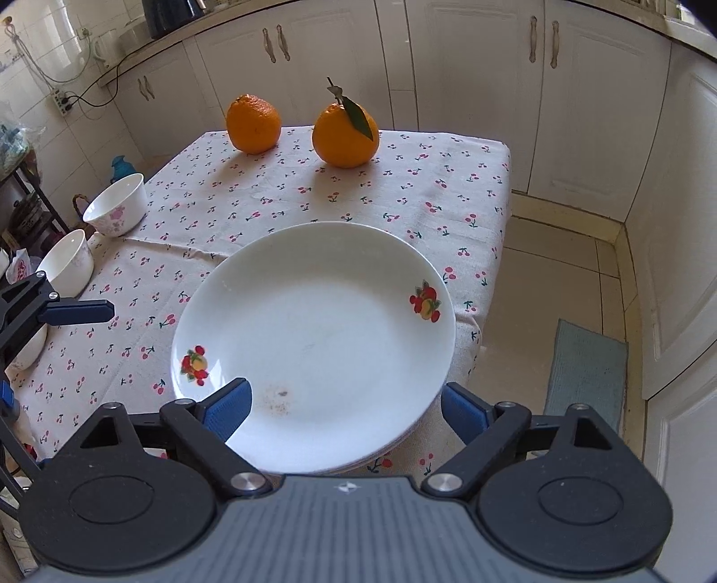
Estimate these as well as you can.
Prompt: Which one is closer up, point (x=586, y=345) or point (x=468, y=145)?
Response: point (x=468, y=145)

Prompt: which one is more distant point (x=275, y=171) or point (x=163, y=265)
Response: point (x=275, y=171)

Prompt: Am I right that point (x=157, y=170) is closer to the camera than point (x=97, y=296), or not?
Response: no

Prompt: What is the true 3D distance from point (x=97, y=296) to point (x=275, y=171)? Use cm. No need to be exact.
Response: 28 cm

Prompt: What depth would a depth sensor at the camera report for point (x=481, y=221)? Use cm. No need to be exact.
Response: 29 cm

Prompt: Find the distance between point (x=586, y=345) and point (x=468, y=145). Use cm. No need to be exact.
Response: 67 cm

